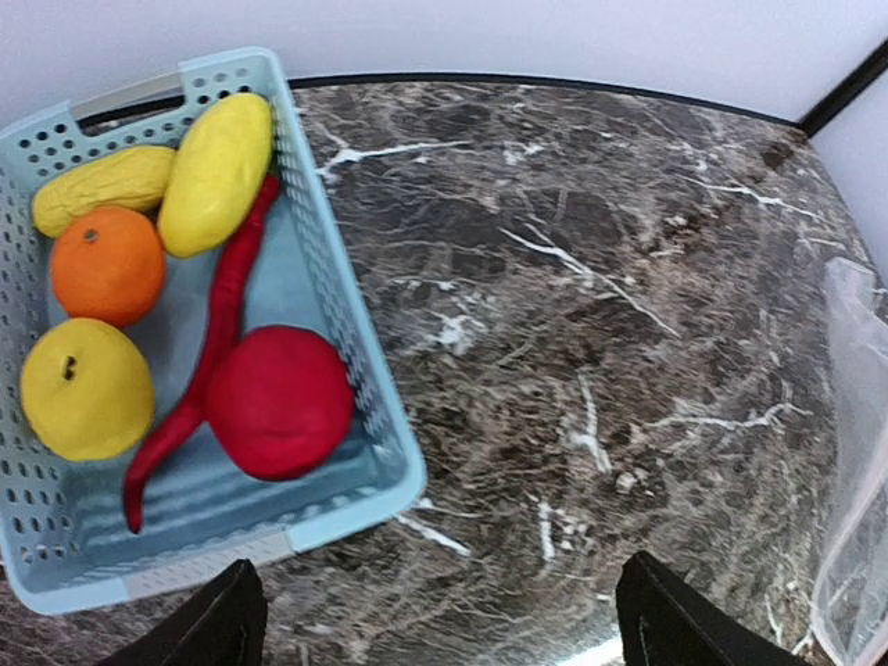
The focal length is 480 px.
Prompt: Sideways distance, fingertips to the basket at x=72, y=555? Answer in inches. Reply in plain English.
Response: Lining my fingers up with the basket at x=72, y=555 takes a sideways move of 8.1 inches to the left.

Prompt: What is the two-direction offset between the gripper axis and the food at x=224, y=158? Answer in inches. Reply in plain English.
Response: The alignment correction needed for the food at x=224, y=158 in the end effector's frame is 4.9 inches to the left and 3.2 inches up.

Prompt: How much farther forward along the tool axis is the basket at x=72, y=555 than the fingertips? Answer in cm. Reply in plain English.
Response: In the gripper's forward direction, the gap from the tips to the basket at x=72, y=555 measures 6.4 centimetres.

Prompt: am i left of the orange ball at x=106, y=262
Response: No

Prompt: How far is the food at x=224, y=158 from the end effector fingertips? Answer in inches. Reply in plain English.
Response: Measured from the fingertips, the food at x=224, y=158 is 9.9 inches away.

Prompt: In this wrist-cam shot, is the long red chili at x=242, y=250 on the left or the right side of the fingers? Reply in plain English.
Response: Relative to my fingers, the long red chili at x=242, y=250 is on my left.

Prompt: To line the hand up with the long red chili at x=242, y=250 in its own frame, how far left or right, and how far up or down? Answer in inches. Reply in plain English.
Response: Aligning the claw with the long red chili at x=242, y=250 in the gripper's own frame takes 4.8 inches to the left and 0.9 inches up.

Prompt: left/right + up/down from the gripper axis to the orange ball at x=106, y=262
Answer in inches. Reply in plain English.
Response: To center the orange ball at x=106, y=262 on the tool axis, the gripper moves 7.1 inches to the left and 1.4 inches up.

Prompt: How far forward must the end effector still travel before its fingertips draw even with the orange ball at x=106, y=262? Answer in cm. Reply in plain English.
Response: In the gripper's forward direction, the gap from the tips to the orange ball at x=106, y=262 measures 14.9 centimetres.

